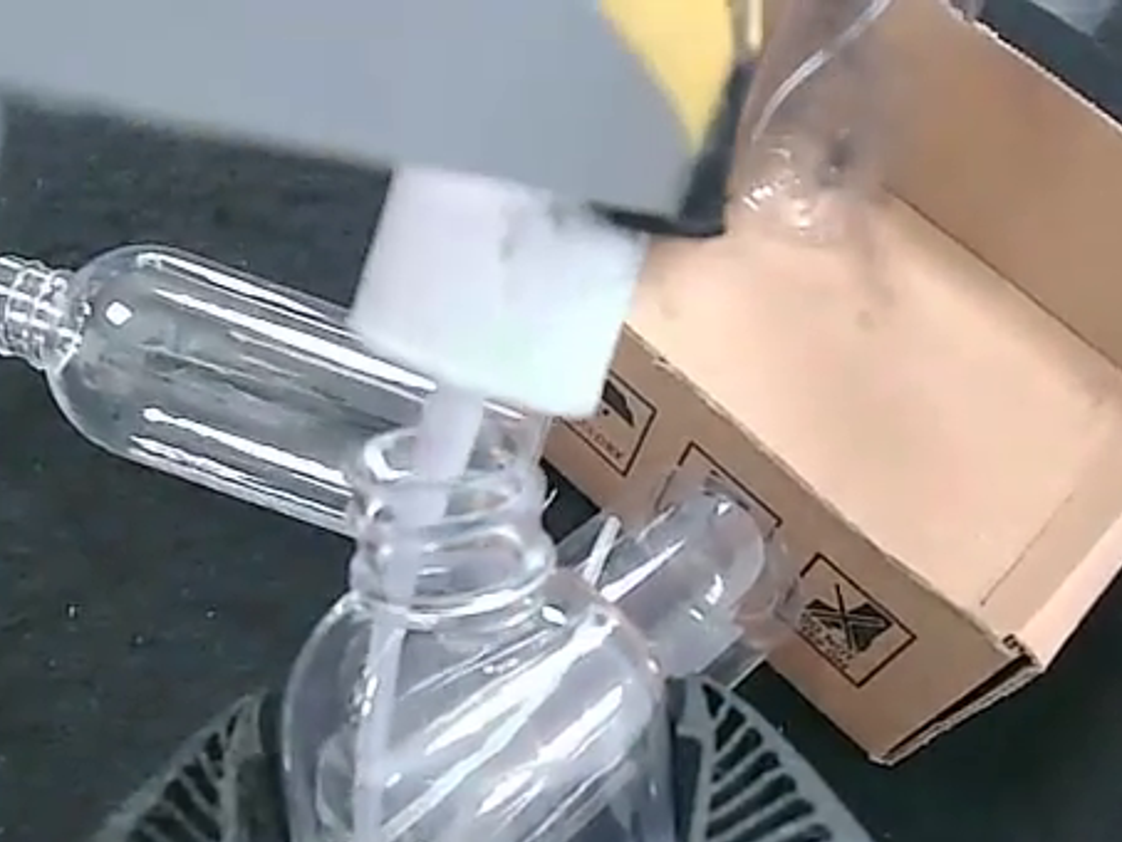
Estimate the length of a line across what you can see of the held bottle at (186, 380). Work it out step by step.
Real size ≈ 4.1 cm
Edges: (155, 469), (227, 265)
Size in the image = sqrt((227 - 155)^2 + (469 - 265)^2) = 216 px
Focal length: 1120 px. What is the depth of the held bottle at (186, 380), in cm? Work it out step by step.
Depth = focal length * real size / size in the image = 1120 * 4.1 / 216 = 21.3 cm
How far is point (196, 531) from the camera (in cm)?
22.6
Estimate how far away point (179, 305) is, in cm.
20.3
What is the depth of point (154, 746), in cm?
20.2
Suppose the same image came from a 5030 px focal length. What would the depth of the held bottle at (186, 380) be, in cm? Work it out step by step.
Depth = focal length * real size / size in the image = 5030 * 4.1 / 216 = 95.5 cm
